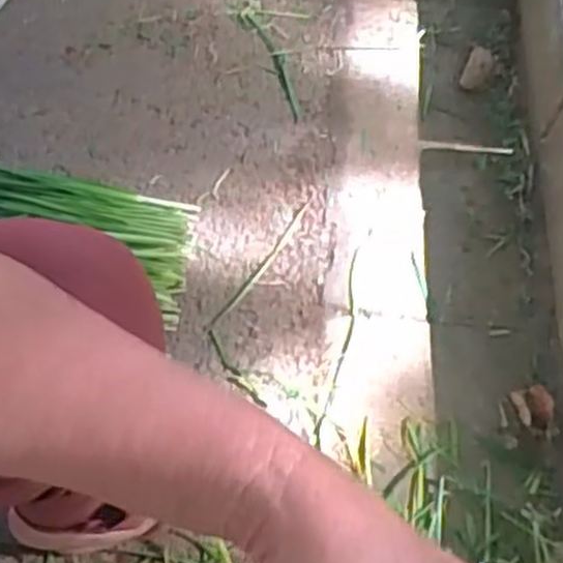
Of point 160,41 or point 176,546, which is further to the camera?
point 160,41

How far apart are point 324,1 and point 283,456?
3.158ft

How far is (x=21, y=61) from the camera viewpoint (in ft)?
3.324

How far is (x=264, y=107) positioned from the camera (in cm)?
102.0

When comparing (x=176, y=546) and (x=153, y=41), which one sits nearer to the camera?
(x=176, y=546)

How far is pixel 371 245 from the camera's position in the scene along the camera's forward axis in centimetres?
94.4

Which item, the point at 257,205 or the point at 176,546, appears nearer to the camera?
the point at 176,546

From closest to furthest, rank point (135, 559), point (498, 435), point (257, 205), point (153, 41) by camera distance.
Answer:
1. point (135, 559)
2. point (498, 435)
3. point (257, 205)
4. point (153, 41)

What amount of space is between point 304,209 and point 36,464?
685 millimetres

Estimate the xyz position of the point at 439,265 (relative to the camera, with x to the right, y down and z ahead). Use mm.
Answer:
(179, -19, 940)

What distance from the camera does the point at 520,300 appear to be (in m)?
0.926

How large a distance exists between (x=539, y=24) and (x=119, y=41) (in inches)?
21.39

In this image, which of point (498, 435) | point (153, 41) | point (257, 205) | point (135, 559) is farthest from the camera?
point (153, 41)

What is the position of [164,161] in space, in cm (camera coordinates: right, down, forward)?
(-14.0, -14.3, 96.3)

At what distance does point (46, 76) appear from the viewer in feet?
3.313

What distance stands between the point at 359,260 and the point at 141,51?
40.8 centimetres

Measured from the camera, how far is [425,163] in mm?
1000

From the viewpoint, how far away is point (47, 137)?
0.962 meters

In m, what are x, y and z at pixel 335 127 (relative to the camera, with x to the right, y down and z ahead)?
(0.067, -0.191, 1.013)

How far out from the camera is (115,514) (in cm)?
61.5

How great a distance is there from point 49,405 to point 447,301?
689 millimetres

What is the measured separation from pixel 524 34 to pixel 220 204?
48.4 centimetres

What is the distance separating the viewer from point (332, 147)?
3.270 feet
